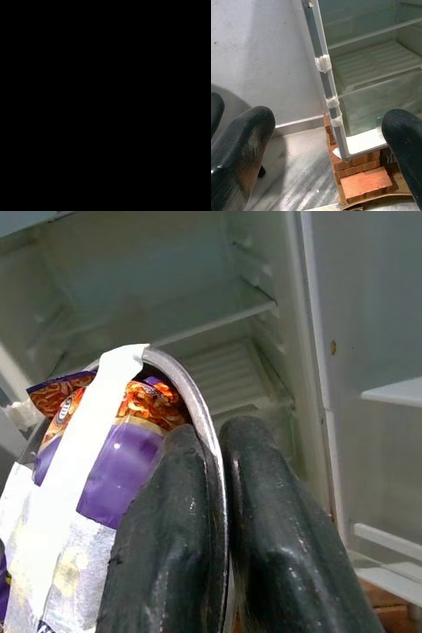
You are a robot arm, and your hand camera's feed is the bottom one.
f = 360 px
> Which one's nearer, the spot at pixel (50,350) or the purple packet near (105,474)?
The purple packet near (105,474)
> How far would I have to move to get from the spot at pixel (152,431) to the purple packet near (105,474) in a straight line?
20 mm
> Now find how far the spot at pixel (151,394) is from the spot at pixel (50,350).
535 mm
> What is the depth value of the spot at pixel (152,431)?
114 mm
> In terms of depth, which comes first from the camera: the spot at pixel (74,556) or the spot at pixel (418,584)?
The spot at pixel (74,556)
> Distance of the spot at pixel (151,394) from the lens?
118 mm
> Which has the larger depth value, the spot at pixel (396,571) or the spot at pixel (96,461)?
The spot at pixel (396,571)
